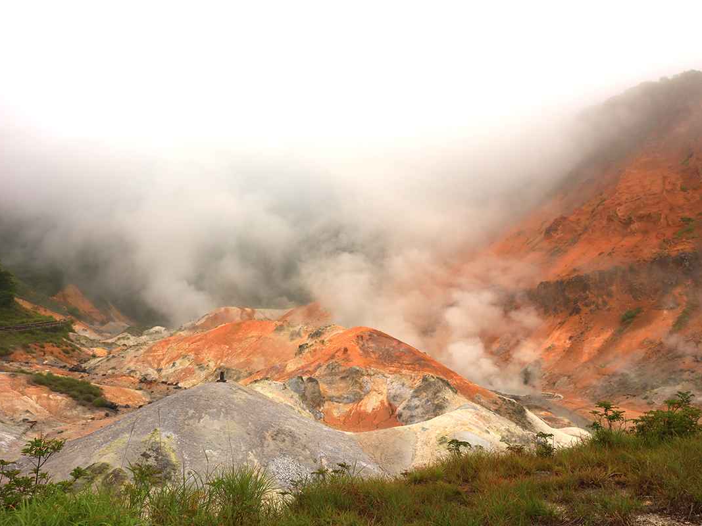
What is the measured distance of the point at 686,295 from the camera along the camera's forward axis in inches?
1502

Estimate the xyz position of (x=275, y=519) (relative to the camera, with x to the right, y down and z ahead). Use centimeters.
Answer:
(-74, 256, 357)

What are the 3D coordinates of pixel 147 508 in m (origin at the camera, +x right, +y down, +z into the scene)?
(-2.07, 2.52, 3.74)

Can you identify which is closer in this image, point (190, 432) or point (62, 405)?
point (190, 432)

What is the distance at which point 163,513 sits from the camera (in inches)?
138

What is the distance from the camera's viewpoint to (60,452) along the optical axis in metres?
10.7

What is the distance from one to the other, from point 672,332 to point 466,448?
3738 centimetres

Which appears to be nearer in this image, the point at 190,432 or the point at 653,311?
the point at 190,432

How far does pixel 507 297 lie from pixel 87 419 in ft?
188

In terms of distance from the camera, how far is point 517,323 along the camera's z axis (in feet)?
180

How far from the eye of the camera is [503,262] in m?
70.8

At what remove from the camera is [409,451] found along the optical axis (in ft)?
49.7

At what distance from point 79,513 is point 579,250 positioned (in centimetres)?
6591

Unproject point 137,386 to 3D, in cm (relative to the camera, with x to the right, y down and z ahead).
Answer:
(-2350, 1380, 4048)

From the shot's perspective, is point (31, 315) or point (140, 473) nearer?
point (140, 473)

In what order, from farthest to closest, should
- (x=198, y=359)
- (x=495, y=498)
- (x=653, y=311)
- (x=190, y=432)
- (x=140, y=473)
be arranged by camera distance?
(x=198, y=359) > (x=653, y=311) > (x=190, y=432) > (x=140, y=473) > (x=495, y=498)

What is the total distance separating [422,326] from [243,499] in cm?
6710

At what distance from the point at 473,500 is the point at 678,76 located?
106 m

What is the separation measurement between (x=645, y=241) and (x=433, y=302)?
118 feet

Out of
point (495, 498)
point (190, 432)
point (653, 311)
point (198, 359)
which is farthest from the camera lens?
point (198, 359)

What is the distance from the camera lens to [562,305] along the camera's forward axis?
50.8 metres

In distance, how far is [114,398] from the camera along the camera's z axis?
30956 mm

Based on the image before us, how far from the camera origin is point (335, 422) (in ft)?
83.4
